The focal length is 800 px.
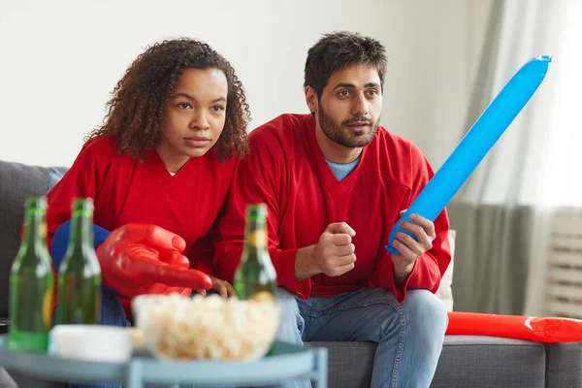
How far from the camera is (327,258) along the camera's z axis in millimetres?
1706

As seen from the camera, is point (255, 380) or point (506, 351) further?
point (506, 351)

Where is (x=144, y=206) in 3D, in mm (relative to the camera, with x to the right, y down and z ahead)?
(-341, 28, 1859)

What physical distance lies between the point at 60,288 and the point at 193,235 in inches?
31.8

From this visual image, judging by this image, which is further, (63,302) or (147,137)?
(147,137)

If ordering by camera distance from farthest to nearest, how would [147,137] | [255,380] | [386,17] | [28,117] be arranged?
[386,17], [28,117], [147,137], [255,380]

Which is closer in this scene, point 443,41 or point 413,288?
point 413,288

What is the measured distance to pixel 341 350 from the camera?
1896 millimetres

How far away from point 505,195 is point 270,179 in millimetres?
1534

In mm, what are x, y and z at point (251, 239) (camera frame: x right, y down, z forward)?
(-54, 61, 1091)

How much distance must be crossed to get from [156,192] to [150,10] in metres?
1.34

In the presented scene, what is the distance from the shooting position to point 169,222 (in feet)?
6.19

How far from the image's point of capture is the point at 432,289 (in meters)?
1.99

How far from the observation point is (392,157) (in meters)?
2.13

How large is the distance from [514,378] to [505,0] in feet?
5.89

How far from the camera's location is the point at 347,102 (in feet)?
6.76

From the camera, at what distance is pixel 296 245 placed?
2.02m

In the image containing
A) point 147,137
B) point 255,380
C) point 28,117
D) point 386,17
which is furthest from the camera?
point 386,17

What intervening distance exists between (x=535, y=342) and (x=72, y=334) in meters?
1.45

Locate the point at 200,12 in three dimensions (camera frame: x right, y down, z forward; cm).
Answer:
(-35, -71, 312)

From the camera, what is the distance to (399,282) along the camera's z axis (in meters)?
1.92

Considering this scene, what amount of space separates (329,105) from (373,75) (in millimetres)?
140

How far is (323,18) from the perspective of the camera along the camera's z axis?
342 centimetres
